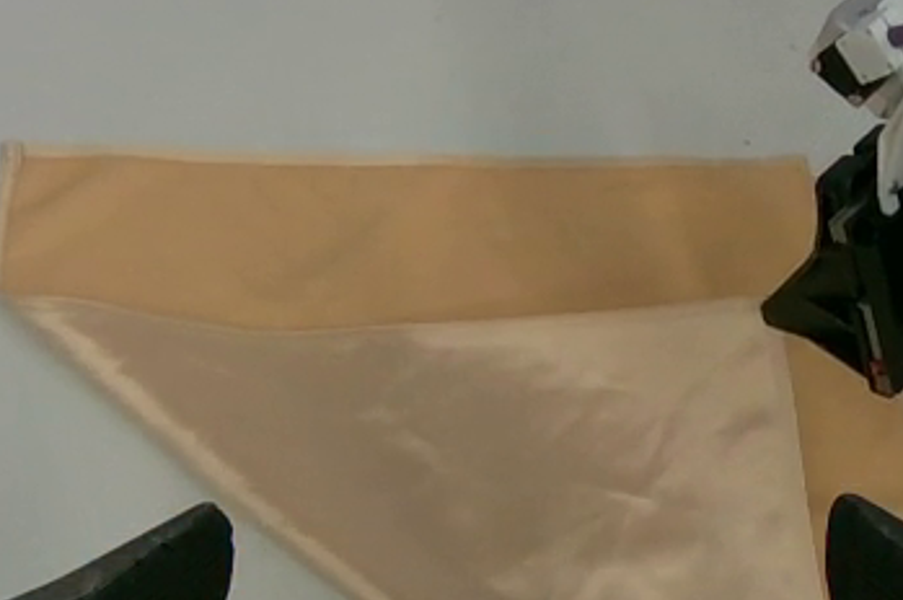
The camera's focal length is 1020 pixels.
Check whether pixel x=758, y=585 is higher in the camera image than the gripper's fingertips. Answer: No.
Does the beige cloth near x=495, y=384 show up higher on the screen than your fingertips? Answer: Yes.
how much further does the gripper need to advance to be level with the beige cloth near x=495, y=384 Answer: 9.9 in.
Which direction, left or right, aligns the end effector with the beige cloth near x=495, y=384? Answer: Left.
